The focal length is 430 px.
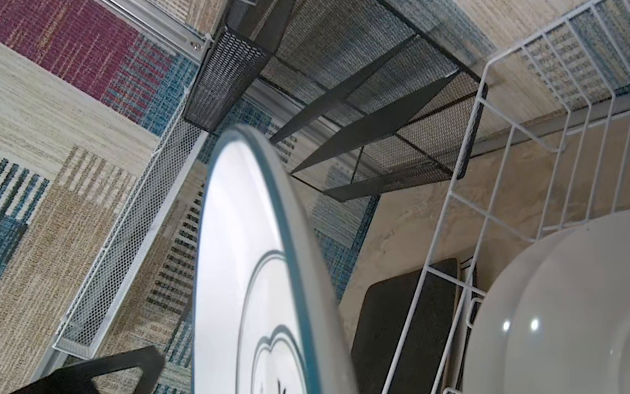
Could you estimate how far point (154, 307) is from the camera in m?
0.759

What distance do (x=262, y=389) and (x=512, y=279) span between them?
0.151 metres

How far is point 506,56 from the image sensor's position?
52.2 centimetres

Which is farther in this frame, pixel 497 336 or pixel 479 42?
pixel 479 42

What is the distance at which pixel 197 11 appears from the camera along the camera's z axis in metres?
0.749

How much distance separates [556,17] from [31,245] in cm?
76.6

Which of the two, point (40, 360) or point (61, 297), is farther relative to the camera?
point (61, 297)

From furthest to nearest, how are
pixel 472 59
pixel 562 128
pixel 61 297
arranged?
1. pixel 61 297
2. pixel 472 59
3. pixel 562 128

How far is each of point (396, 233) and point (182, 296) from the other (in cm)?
38.8

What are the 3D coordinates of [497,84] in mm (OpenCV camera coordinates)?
(239, -134, 563)

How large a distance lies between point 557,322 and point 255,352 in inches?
5.78

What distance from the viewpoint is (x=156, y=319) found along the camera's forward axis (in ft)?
2.486

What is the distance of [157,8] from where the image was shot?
79.4cm

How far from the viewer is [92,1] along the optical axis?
2.599ft

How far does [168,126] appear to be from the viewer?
30.81 inches

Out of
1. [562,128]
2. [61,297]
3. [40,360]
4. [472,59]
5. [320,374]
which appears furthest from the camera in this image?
[61,297]

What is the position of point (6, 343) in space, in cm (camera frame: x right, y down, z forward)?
(-45.0, 20.8, 67.8)

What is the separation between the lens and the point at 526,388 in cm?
19.4

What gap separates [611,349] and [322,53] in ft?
1.915

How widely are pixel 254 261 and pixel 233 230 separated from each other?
18mm

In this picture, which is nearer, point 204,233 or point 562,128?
point 204,233

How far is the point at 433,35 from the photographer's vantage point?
1.842 ft

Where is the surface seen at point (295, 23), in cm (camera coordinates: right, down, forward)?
(-2.1, -22.4, 66.1)
